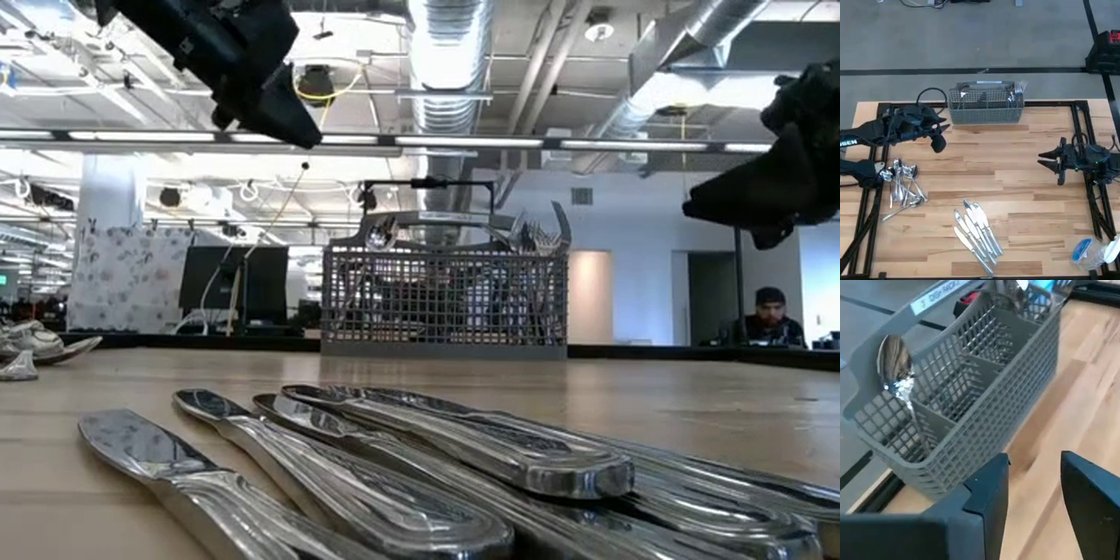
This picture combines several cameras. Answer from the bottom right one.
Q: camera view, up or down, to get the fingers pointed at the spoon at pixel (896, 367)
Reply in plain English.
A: Move up in the image.
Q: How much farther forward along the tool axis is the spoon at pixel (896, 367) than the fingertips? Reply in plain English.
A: I'd say 16.9 cm.
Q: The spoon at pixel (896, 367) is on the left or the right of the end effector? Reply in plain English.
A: Left for the spoon at pixel (896, 367).
